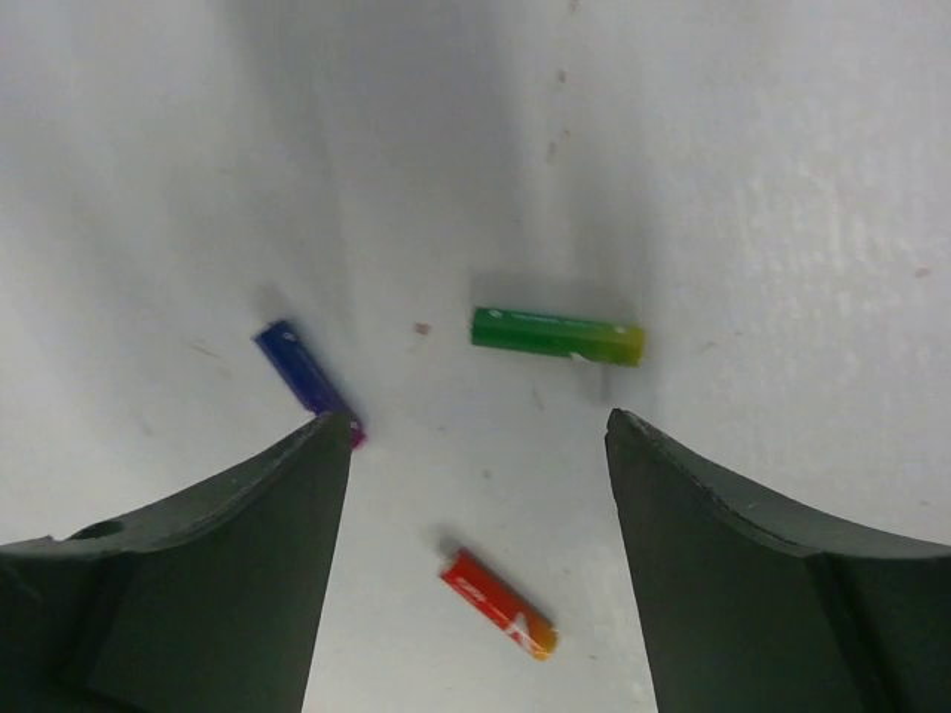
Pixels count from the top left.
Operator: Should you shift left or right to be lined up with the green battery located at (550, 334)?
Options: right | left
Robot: right
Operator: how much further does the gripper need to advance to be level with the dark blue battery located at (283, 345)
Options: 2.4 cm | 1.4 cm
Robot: 2.4 cm
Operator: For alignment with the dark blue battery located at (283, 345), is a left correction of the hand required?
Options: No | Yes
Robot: Yes
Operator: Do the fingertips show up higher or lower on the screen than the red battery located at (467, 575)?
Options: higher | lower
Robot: higher
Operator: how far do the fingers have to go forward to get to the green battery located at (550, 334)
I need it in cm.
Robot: 1.5 cm
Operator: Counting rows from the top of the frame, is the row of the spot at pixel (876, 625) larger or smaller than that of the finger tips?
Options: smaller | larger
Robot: larger
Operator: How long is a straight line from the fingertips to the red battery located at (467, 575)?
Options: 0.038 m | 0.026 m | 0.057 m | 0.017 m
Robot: 0.057 m
